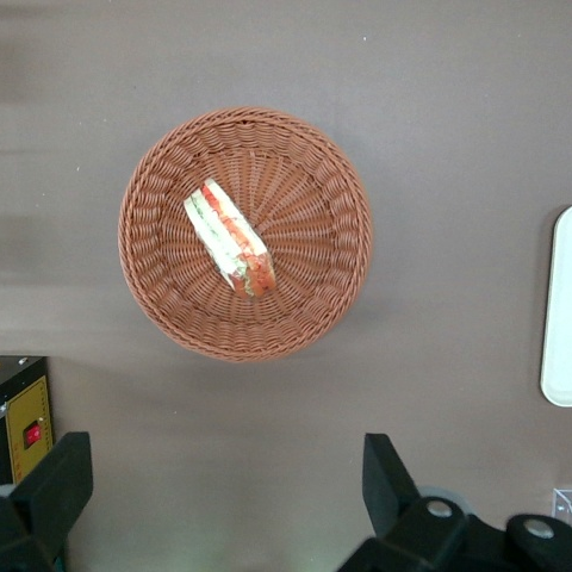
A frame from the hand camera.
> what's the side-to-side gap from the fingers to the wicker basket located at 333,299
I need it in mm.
Right 95 millimeters
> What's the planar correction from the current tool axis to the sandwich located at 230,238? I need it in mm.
Left 22 millimeters / up 54 millimeters
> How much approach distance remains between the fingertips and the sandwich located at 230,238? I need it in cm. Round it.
33 centimeters
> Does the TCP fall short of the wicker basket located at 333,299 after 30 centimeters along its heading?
Yes
